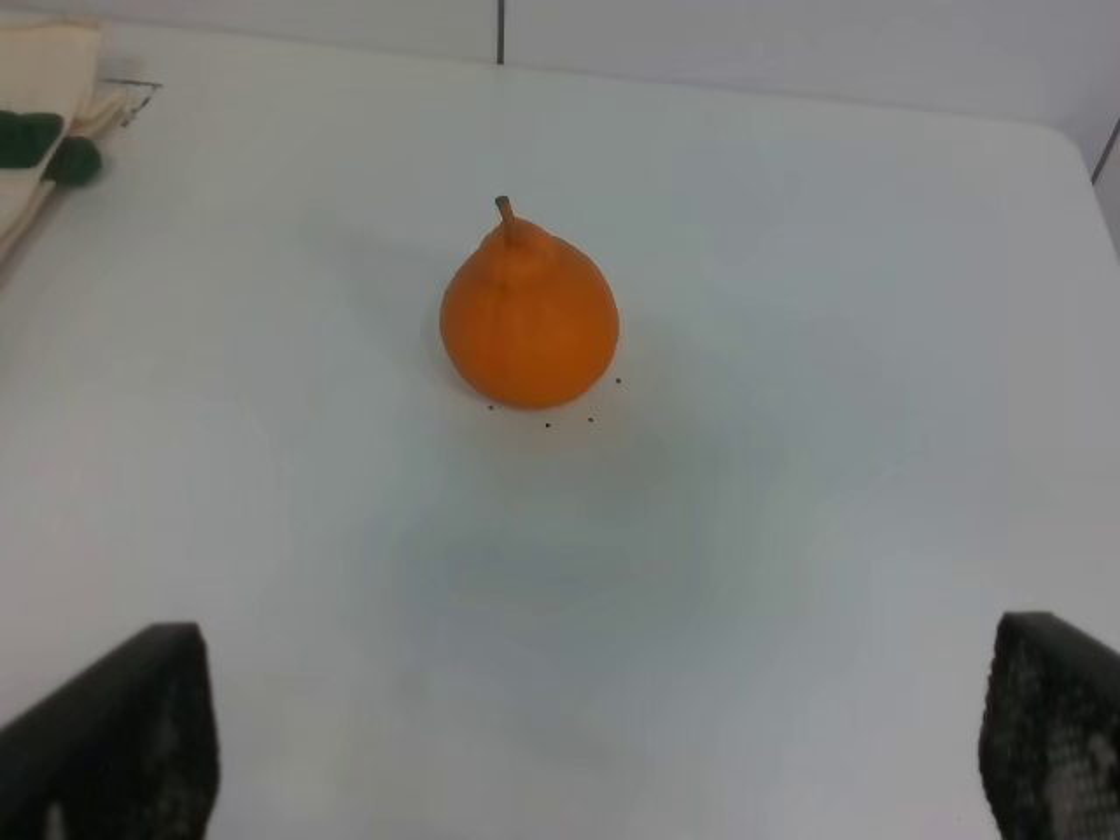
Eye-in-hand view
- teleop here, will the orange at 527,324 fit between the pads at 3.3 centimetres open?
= no
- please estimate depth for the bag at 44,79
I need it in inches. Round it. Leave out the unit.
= 24
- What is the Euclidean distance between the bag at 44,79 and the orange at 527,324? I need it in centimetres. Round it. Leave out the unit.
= 36
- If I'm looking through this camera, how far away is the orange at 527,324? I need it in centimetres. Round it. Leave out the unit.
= 46
